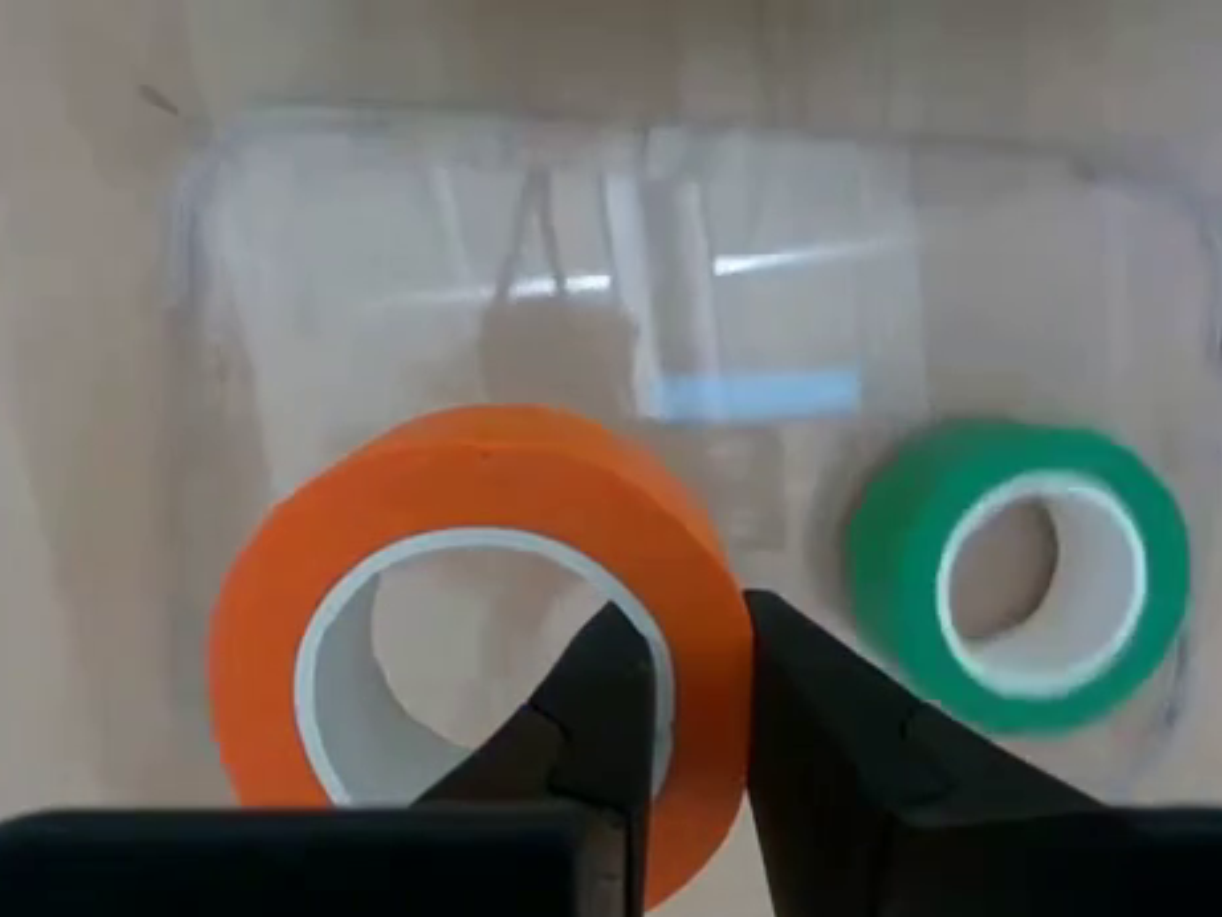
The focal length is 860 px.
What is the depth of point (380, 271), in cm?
17.0
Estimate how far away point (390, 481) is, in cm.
8.9
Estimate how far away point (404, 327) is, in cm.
17.2
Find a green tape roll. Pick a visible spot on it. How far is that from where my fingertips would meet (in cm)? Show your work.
Where the fingertips would meet: at (688, 626), depth ~ 10.9 cm
Green tape roll: at (1053, 674), depth ~ 16.8 cm
Forward = object depth - fingertip depth = 16.8 - 10.9 = 5.9 cm
Right of the fingertips ~ 7.8 cm
Down from the fingertips ~ 2.0 cm
Straight-line distance = sqrt(forward**2 + right**2 + down**2) = sqrt(5.9**2 + 7.8**2 + 2.0**2) = 10.0 cm
